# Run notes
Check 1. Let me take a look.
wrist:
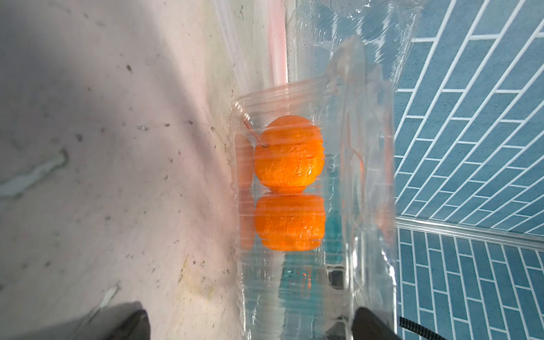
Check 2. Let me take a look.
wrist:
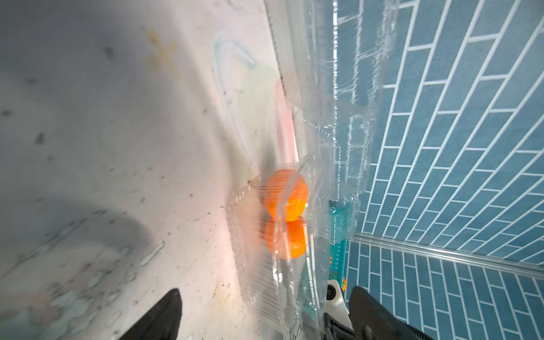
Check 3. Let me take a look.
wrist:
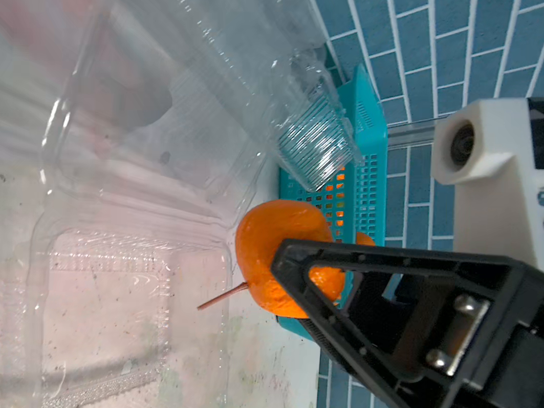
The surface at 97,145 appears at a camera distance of 8.7 inches.
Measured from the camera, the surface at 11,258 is 6.3 inches away.
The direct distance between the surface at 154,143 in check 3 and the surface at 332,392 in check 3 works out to 25.6 inches.
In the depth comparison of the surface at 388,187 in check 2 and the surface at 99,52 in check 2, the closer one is the surface at 99,52 in check 2.
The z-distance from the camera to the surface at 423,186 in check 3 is 31.6 inches.
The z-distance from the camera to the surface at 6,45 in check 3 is 6.7 inches.
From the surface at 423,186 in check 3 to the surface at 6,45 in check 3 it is 30.2 inches.
